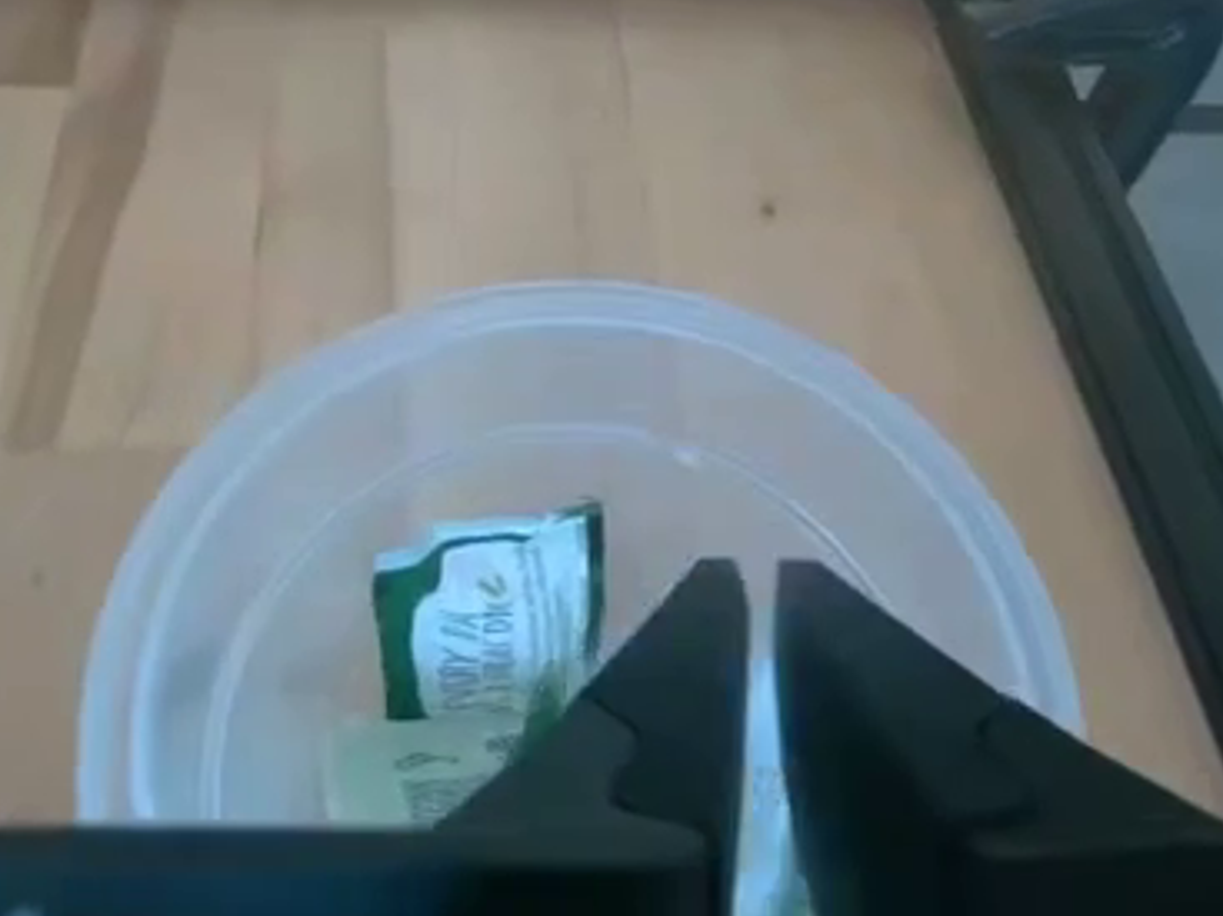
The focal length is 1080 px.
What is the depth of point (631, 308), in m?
0.145
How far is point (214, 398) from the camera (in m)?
0.226
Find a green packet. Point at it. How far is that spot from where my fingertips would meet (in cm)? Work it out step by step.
Where the fingertips would meet: pixel (750, 639), depth: about 10.9 cm
Green packet: pixel (488, 594), depth: about 17.2 cm
Forward = object depth - fingertip depth = 17.2 - 10.9 = 6.3 cm
Right of the fingertips: about -3.6 cm
Down from the fingertips: about 0.4 cm
Total distance = sqrt(forward^2 + right^2 + down^2) = sqrt(6.3^2 + (-3.6)^2 + 0.4^2) = 7.3 cm
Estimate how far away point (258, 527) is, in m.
0.128
